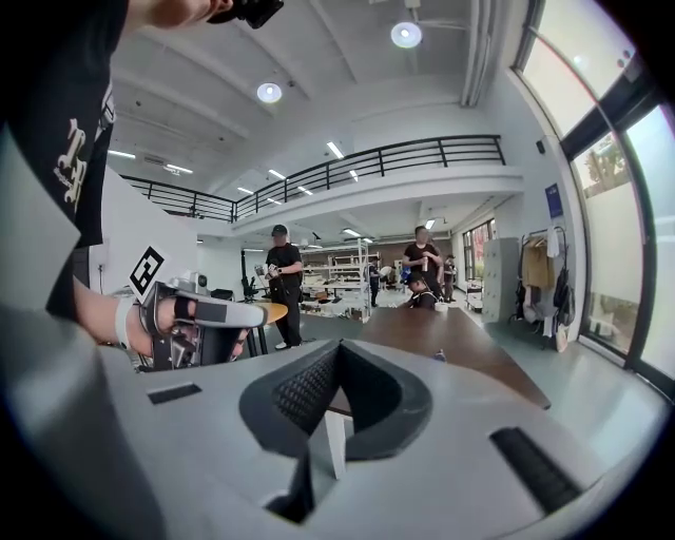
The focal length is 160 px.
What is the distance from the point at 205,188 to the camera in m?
5.782

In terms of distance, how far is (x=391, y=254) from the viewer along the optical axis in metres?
6.994

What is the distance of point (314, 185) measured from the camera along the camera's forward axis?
156.10 inches

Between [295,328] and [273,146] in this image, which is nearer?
[295,328]

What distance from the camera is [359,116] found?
3.126 m

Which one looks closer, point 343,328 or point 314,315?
point 343,328

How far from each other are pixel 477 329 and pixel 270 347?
2556 millimetres

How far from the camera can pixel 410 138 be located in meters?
2.778

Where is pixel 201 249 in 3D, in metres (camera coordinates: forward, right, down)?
(4.603, -4.934, -0.484)

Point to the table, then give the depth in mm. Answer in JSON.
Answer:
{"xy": [454, 339], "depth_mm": 741}

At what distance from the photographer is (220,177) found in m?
5.243

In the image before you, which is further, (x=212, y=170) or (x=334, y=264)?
(x=212, y=170)

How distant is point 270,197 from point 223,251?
3.171m

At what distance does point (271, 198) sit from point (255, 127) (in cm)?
258.3

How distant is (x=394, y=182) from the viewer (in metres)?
2.669

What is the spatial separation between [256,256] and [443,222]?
7493 millimetres

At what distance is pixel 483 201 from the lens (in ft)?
9.966

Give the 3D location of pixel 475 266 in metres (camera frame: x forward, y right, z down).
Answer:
(4.537, 4.684, 0.116)
